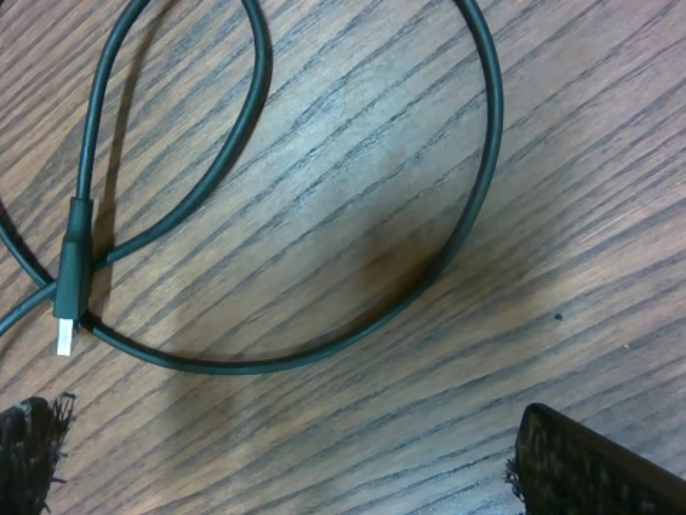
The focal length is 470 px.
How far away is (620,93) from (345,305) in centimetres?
9.5

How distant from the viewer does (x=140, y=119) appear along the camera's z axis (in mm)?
143

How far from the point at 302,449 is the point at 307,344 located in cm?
3.5

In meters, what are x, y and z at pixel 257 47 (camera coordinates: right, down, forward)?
(-0.026, -0.063, 0.137)

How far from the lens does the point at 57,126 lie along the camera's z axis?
0.478 feet

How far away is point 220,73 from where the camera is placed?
0.459ft

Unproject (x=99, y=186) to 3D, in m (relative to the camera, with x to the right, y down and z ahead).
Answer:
(-0.081, -0.024, 0.146)

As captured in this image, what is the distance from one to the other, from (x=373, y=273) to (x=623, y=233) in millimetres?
69

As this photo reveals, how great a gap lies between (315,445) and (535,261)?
87 millimetres

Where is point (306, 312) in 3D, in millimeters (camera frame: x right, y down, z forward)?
(-12, 17, 144)

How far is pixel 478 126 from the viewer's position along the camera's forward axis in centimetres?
13.6

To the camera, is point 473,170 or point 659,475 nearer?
point 659,475

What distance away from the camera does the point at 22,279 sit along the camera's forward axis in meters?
0.152

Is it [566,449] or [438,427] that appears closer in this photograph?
[566,449]

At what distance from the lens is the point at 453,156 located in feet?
0.449

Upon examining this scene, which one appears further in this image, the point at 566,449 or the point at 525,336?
the point at 525,336

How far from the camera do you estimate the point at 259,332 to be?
0.480ft

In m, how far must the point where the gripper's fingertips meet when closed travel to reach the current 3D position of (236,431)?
0.065

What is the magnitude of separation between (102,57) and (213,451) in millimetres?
132

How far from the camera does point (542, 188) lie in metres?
0.136

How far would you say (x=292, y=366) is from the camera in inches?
5.72

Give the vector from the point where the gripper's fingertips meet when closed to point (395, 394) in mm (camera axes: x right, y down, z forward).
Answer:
(26, 7, 50)

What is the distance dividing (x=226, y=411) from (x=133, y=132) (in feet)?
0.315

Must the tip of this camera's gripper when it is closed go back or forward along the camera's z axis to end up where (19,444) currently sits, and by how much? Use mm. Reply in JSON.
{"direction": "back", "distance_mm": 22}

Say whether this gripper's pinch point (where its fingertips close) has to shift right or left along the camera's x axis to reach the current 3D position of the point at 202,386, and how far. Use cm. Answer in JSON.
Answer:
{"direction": "left", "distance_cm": 3.6}
